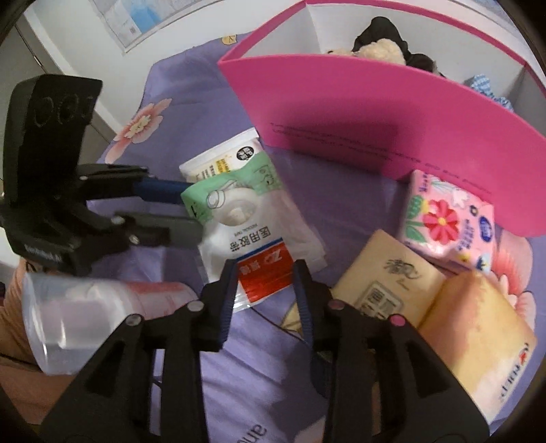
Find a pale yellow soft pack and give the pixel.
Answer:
(477,337)

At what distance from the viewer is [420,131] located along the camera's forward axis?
0.084 m

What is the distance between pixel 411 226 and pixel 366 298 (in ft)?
0.156

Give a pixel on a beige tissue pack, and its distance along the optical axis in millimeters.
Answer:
[389, 283], 89 millimeters

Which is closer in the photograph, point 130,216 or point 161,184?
point 130,216

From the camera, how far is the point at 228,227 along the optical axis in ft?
0.431

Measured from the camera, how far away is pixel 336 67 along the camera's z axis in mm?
79

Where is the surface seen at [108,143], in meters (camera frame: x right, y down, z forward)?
(-1.017, -0.458, 1.027)

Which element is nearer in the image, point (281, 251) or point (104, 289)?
point (104, 289)

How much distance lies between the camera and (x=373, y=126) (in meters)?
0.103

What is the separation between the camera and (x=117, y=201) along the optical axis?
0.229 meters

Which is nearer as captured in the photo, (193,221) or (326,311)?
(326,311)

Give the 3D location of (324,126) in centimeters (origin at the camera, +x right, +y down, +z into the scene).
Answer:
(4.0, -5.8, 12.7)

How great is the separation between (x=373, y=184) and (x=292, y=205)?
2.48 inches

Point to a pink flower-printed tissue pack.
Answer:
(450,222)

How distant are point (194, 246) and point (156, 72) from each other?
1.628 ft

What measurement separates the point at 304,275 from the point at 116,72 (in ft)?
2.980

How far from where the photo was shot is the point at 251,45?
0.401ft

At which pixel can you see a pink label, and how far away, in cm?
(156,298), 10.0 cm

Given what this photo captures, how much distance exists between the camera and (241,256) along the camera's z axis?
0.411 feet

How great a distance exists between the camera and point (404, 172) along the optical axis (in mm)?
121
